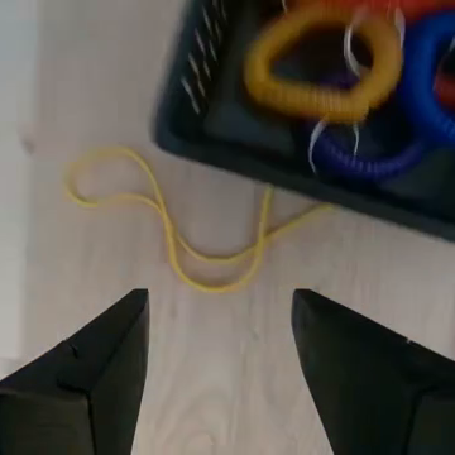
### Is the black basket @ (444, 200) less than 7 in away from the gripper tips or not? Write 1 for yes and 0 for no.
1

